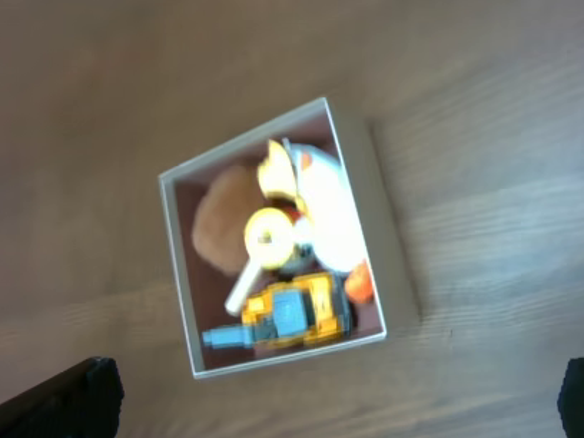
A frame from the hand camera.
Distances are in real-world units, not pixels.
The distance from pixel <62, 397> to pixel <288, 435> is 437 millimeters.
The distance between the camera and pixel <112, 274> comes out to 636 millimeters.
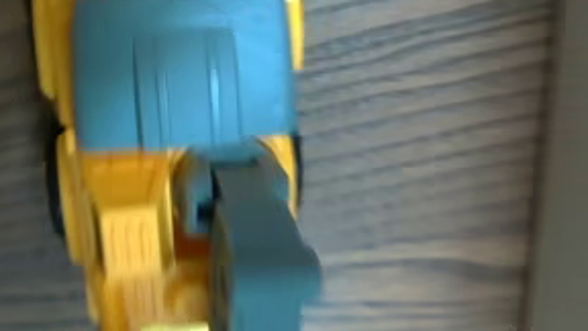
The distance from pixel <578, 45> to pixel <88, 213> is 144 millimeters.
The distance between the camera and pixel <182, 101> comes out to 114 millimeters.
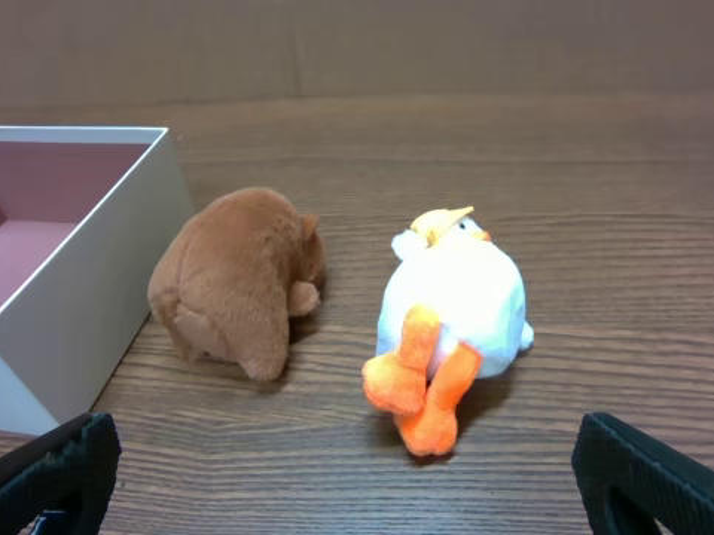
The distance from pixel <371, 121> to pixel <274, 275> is 328 millimeters.
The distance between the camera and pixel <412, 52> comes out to 558 millimeters.
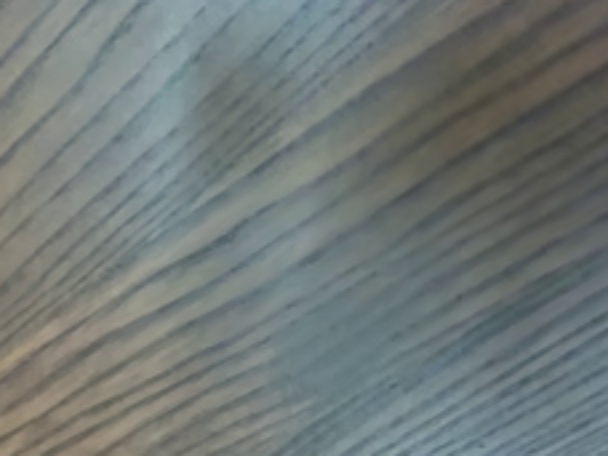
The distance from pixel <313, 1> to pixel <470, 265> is 80 millimeters.
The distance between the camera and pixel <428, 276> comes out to 245 millimeters.
